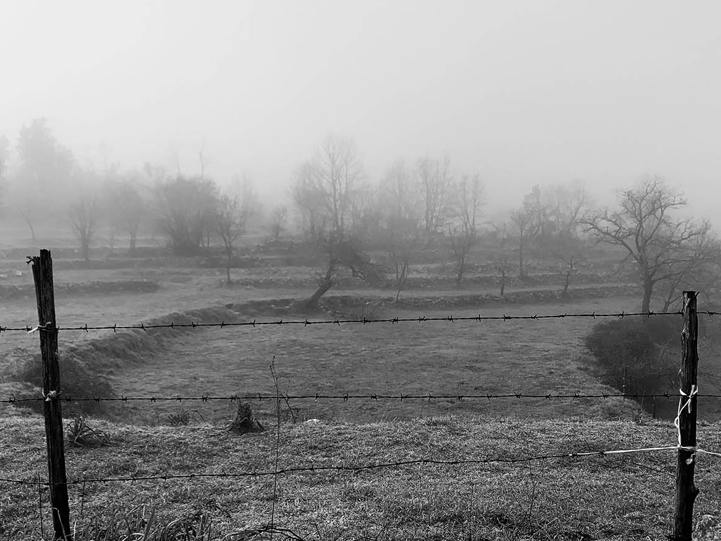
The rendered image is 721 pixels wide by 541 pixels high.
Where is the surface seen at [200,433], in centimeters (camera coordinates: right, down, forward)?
(-249, 254, 908)

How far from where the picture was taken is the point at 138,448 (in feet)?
26.9

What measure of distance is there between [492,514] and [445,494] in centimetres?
73

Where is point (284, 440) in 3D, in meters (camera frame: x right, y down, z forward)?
(-1.13, 2.51, 8.60)

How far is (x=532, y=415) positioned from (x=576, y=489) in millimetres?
9460

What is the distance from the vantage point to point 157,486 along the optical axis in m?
6.57

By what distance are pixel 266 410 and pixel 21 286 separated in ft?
82.2

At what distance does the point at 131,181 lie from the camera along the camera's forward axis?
73884 millimetres

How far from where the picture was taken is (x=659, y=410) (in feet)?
63.6

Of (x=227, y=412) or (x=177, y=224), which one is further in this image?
(x=177, y=224)

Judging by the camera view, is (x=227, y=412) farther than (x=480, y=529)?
Yes

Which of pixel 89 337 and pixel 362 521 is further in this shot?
pixel 89 337

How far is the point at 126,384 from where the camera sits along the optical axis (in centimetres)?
1777

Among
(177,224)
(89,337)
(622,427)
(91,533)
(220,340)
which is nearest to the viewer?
(91,533)

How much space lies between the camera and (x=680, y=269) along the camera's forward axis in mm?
41178

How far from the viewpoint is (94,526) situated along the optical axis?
182 inches

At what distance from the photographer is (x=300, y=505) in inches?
238

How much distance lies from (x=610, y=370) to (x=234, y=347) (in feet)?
49.5

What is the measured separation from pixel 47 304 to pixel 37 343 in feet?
58.3

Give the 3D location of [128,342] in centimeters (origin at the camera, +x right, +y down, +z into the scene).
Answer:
(-857, 266, 2156)

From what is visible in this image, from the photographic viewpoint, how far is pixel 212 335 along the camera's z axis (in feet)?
91.2

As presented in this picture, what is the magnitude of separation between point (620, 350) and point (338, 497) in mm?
22884

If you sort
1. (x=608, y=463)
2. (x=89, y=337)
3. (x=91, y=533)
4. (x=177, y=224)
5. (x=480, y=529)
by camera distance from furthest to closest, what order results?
(x=177, y=224)
(x=89, y=337)
(x=608, y=463)
(x=480, y=529)
(x=91, y=533)
